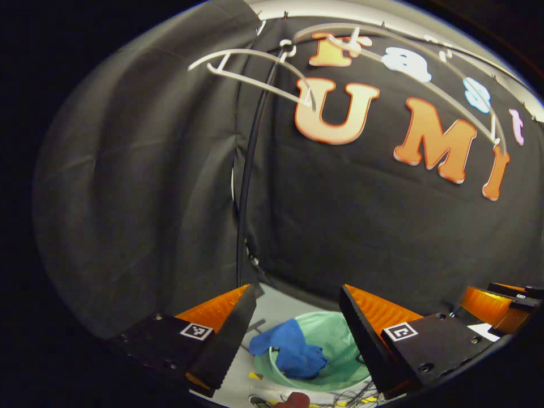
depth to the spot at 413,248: 52.4 centimetres
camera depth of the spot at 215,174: 68.6 centimetres
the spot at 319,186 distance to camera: 63.0 centimetres
